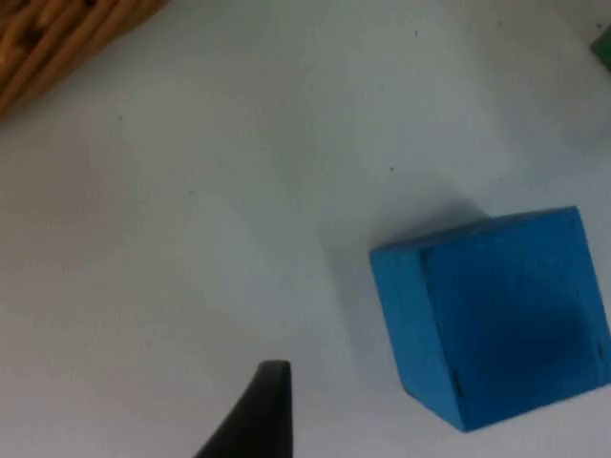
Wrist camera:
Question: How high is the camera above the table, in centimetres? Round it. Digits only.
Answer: 20

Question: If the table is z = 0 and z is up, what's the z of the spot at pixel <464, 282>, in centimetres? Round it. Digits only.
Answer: 5

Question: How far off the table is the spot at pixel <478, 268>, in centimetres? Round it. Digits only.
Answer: 5

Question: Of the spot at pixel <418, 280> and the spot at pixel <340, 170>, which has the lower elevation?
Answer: spot at pixel <340, 170>

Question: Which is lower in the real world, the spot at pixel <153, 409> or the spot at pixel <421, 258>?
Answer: spot at pixel <153, 409>

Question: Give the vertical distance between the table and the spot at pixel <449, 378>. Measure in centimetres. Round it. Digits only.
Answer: 5

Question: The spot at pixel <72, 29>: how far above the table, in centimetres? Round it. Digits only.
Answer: 6

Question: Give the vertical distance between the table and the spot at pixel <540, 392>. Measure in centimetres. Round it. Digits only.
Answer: 5

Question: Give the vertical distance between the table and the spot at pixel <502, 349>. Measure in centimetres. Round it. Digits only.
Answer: 5

